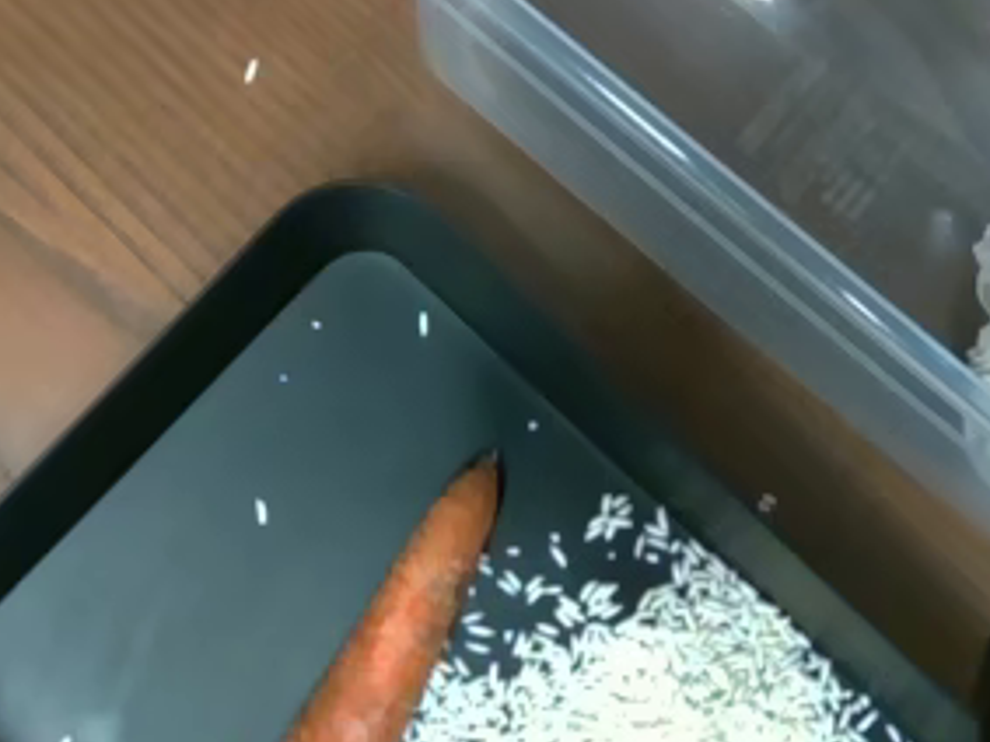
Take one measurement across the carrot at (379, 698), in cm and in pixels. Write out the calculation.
Actual span ≈ 2.3 cm
Opposite edges: (326, 672), (411, 714)
Apparent span = √((411 − 326)² + (714 − 672)²) = 95 px
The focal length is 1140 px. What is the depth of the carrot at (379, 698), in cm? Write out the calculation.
Distance from the camera = focal length × actual span / apparent span = 1140 × 2.3 / 95 = 27.6 cm
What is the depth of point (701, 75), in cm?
31.5
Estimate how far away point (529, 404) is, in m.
0.298
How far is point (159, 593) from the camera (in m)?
0.289
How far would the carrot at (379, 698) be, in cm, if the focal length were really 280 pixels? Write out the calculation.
Distance from the camera = focal length × actual span / apparent span = 280 × 2.3 / 95 = 6.8 cm
